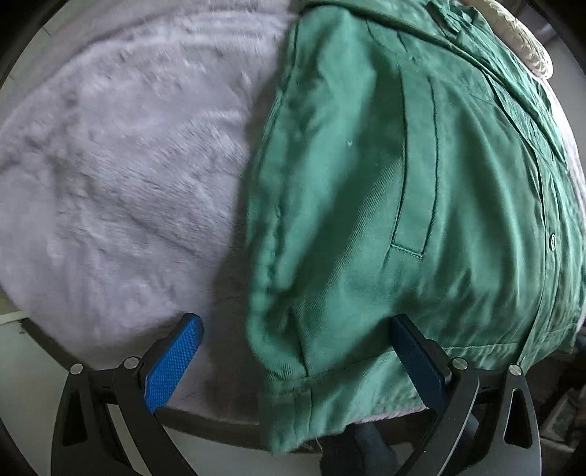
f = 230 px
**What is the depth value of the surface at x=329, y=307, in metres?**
0.094

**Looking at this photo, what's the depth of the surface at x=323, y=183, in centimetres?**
10.1

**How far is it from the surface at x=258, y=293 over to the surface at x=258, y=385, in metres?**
0.059

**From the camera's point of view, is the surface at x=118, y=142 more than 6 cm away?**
Yes

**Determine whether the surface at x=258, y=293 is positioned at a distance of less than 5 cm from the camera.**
No

